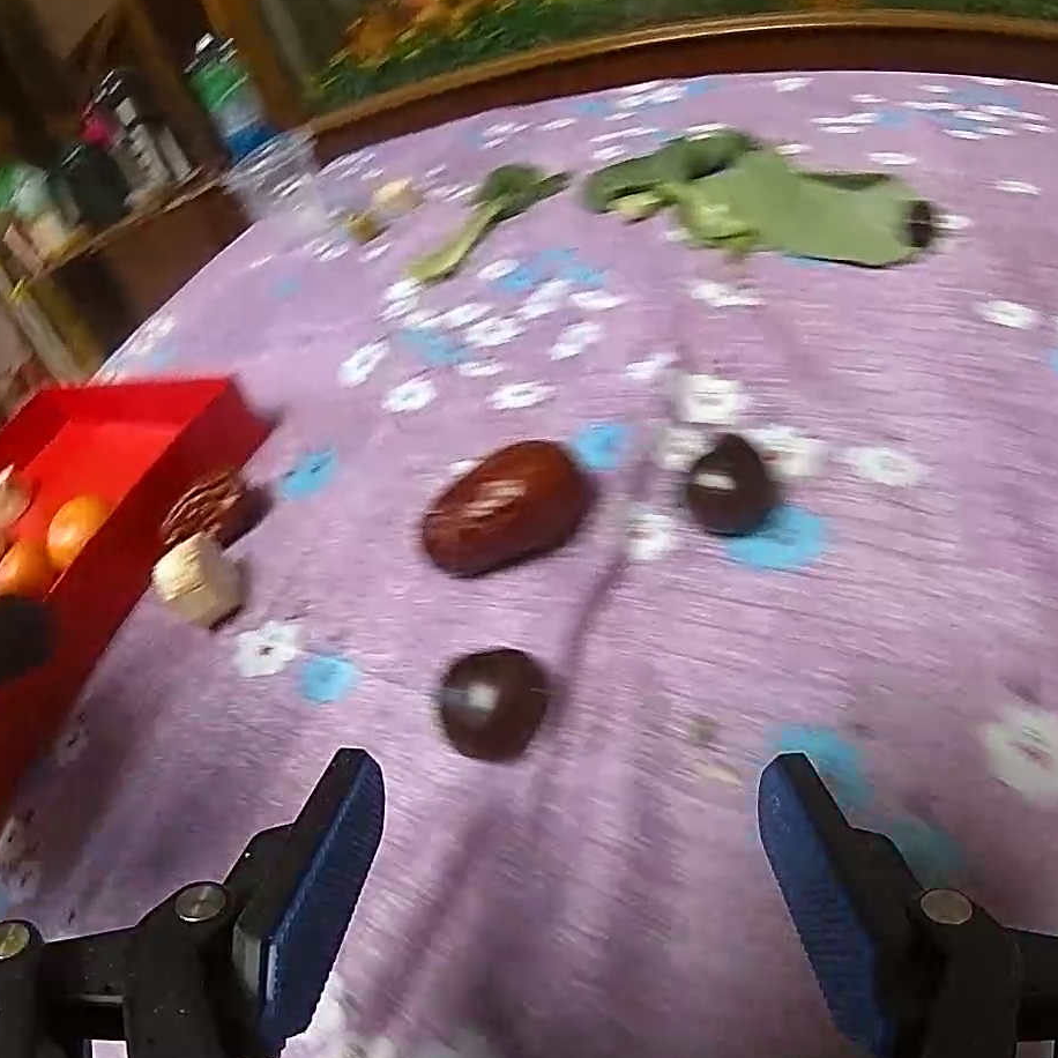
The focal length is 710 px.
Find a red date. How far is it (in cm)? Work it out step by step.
Location: (505, 508)
Edges: (435, 567), (578, 460)
Size in pixels = sqrt((578 - 435)^2 + (567 - 460)^2) = 179 px
Real size ≈ 5.0 cm
Distance = focal length * real size / size in pixels = 710 * 5.0 / 179 = 19.8 cm
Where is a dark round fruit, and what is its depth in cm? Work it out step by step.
Location: (493, 705)
Edges: (463, 756), (517, 649)
Size in pixels = sqrt((517 - 463)^2 + (756 - 649)^2) = 120 px
Real size ≈ 2.8 cm
Distance = focal length * real size / size in pixels = 710 * 2.8 / 120 = 16.6 cm
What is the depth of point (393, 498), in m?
0.242
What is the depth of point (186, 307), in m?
0.486
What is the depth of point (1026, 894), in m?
0.111
